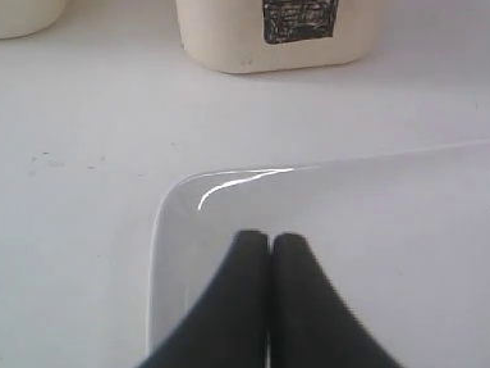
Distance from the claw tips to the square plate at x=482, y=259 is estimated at 9.7 inches.
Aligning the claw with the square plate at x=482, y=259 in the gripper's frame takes 4.5 inches to the right and 4.7 inches down.
